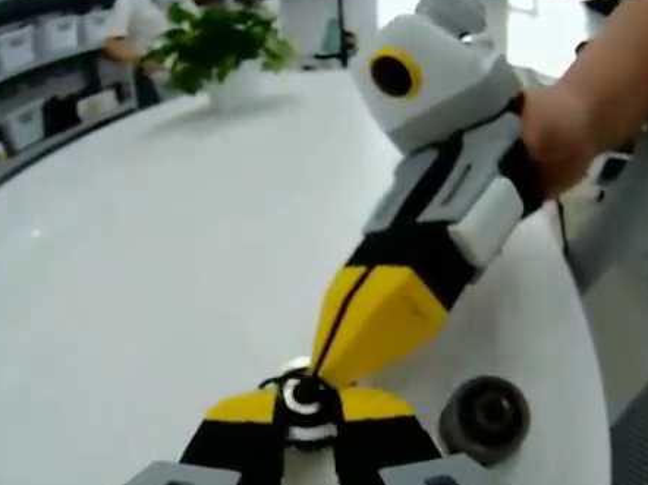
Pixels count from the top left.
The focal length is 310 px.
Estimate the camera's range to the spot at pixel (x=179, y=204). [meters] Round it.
approx. 0.31 m

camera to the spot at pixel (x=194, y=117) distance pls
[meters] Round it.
approx. 0.69 m

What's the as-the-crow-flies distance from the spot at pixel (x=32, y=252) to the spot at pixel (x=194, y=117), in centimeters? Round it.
approx. 56 cm

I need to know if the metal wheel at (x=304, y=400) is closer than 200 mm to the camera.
yep

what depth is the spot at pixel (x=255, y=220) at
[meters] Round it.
approx. 0.27 m

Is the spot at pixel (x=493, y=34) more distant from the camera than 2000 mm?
yep

